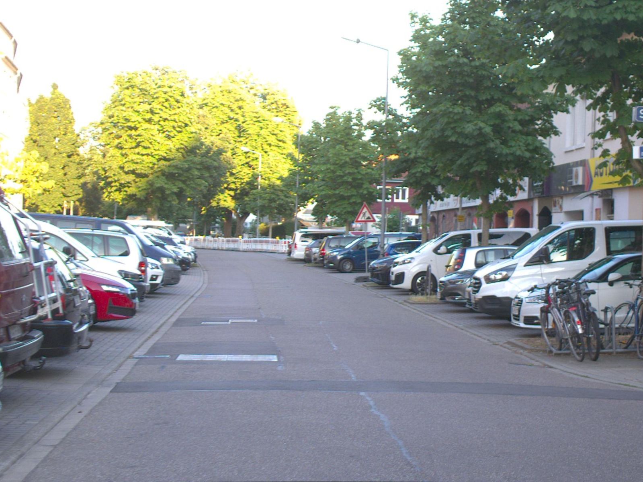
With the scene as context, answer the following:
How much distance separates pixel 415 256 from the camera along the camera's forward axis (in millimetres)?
40988

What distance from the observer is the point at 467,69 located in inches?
1347

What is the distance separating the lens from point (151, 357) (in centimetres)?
1836

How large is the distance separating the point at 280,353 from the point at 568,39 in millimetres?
7645

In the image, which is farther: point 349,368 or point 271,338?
point 271,338

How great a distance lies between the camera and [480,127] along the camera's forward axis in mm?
33652

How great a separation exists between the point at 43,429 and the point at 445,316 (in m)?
19.8

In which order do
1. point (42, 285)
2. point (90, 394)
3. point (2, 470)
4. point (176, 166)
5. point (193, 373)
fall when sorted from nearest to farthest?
1. point (2, 470)
2. point (42, 285)
3. point (90, 394)
4. point (193, 373)
5. point (176, 166)

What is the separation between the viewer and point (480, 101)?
34.8 metres

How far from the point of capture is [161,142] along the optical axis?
217 ft

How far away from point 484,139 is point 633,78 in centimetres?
1335

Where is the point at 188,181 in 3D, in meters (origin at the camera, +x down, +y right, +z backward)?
(-2.87, -6.47, -67.02)

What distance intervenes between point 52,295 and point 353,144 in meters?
62.1

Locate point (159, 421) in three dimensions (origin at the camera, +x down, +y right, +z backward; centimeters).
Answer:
(154, -138, -1179)

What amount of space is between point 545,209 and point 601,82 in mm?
32930

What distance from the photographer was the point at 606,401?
560 inches

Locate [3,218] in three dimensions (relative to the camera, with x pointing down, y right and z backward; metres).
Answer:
(-0.20, -2.84, -12.26)

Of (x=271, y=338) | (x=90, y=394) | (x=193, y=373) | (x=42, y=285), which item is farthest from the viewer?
(x=271, y=338)

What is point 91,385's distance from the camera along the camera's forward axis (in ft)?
47.5

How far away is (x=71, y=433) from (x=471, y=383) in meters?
5.66

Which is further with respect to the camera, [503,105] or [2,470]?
[503,105]

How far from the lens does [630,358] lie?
19.4m

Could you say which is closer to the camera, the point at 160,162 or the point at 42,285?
the point at 42,285
